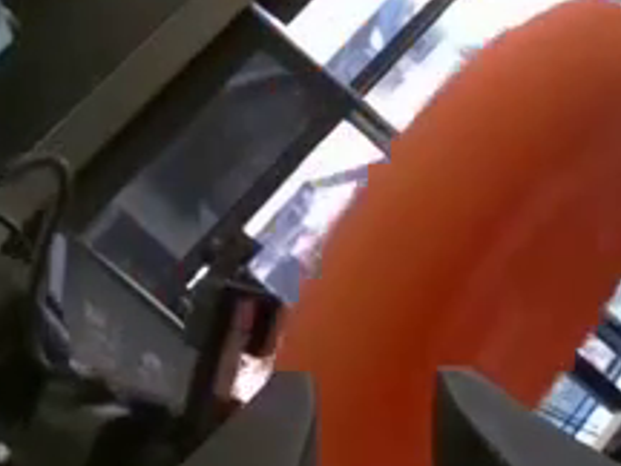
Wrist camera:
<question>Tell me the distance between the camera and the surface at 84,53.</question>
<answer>about 3.24 m</answer>
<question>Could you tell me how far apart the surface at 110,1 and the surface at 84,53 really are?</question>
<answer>about 0.21 m</answer>
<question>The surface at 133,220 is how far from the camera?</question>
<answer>about 3.27 m</answer>
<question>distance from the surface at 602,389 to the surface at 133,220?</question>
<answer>about 1.70 m</answer>
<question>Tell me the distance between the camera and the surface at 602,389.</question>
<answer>about 3.15 m</answer>
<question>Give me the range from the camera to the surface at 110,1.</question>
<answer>about 3.29 m</answer>
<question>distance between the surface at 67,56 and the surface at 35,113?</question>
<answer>about 0.23 m</answer>
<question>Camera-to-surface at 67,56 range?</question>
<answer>about 3.22 m</answer>
